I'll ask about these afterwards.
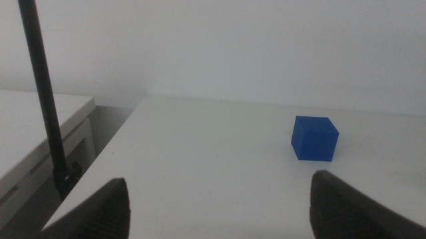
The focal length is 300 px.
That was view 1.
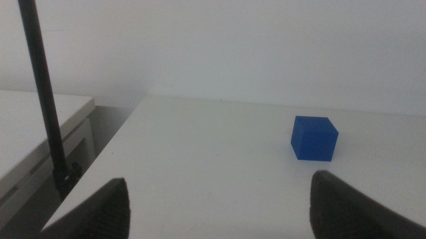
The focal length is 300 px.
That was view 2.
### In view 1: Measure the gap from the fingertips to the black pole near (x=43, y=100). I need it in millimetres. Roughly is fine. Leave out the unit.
412

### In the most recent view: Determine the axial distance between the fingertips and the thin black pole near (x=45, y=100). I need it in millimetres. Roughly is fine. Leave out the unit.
322

